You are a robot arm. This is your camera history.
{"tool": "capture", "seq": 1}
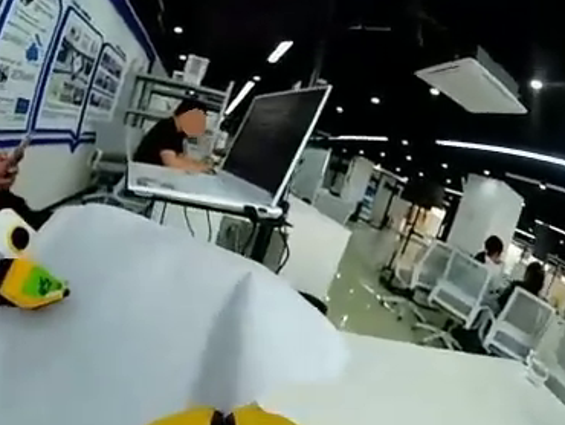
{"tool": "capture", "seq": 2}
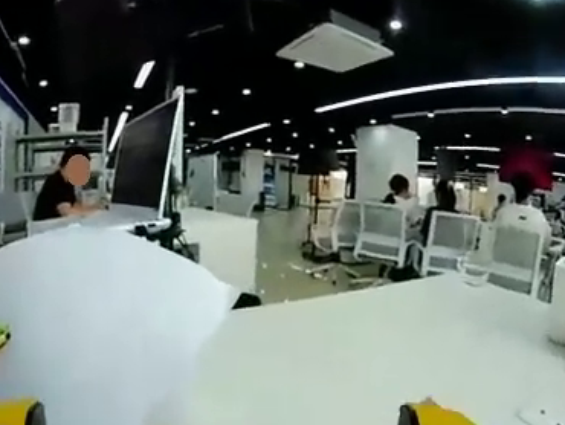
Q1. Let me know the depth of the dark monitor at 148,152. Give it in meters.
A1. 0.62 m.

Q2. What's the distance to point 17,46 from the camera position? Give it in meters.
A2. 2.44 m.

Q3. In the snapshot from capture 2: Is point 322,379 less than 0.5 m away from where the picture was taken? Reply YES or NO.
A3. YES.

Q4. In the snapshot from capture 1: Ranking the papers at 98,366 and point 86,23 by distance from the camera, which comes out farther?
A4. Point 86,23.

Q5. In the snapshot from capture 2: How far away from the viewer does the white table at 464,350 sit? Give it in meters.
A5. 0.41 m.

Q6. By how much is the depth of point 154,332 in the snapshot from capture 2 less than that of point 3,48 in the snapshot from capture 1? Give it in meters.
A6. 0.99 m.

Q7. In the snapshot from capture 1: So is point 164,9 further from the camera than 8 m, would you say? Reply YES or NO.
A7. NO.

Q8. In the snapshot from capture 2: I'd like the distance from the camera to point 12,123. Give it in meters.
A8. 3.25 m.

